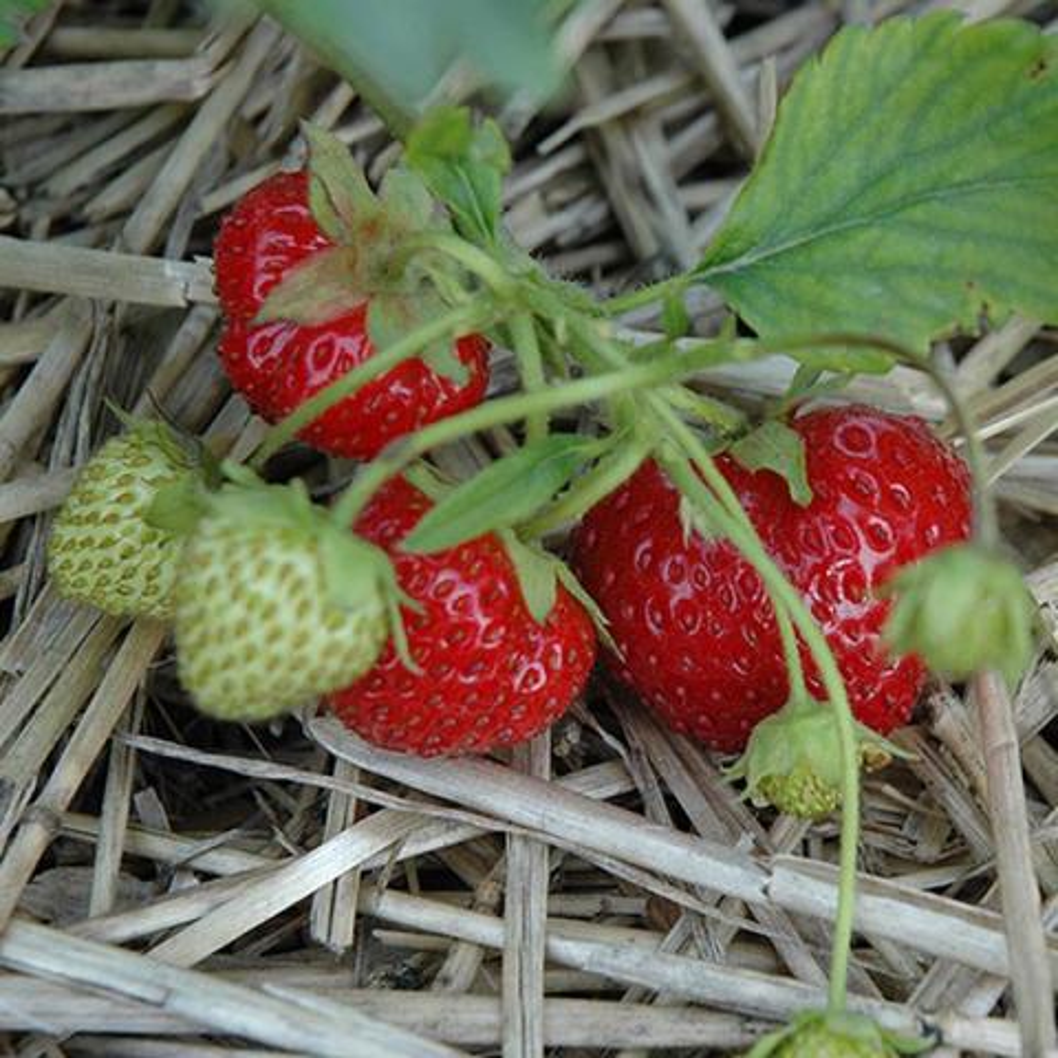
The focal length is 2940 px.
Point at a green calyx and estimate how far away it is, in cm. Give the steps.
Pixel: (371, 254)
Edge pixels: (305, 126), (457, 382)
Size in the image = sqrt((457 - 305)**2 + (382 - 126)**2) = 298 px
True size ~ 3.0 cm
Depth = focal length * true size / size in the image = 2940 * 3.0 / 298 = 29.6 cm
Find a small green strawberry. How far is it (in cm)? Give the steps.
Pixel: (276, 605)
Edge pixels: (234, 719), (311, 503)
Size in the image = sqrt((311 - 234)**2 + (719 - 503)**2) = 229 px
True size ~ 2.1 cm
Depth = focal length * true size / size in the image = 2940 * 2.1 / 229 = 27.0 cm
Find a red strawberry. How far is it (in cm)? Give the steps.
Pixel: (818, 547)
Edge pixels: (624, 653), (968, 477)
Size in the image = sqrt((968 - 624)**2 + (653 - 477)**2) = 386 px
True size ~ 4.1 cm
Depth = focal length * true size / size in the image = 2940 * 4.1 / 386 = 31.2 cm
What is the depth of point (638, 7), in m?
0.381
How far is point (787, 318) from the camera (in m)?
0.313
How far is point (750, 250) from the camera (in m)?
0.319
